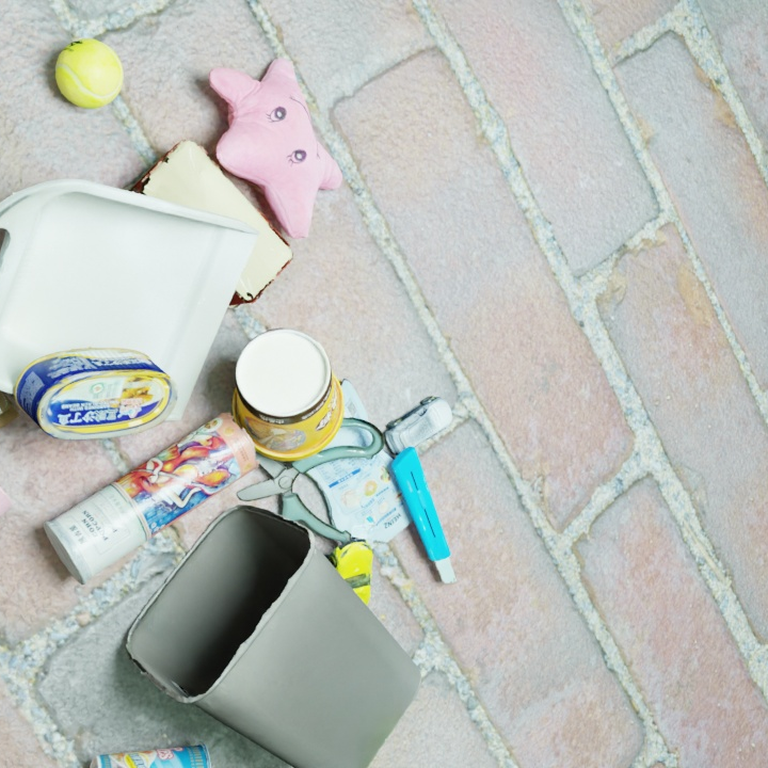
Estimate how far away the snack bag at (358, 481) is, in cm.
109.6
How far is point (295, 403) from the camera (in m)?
0.937
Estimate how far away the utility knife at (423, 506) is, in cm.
111.5
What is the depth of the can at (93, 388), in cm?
90.5
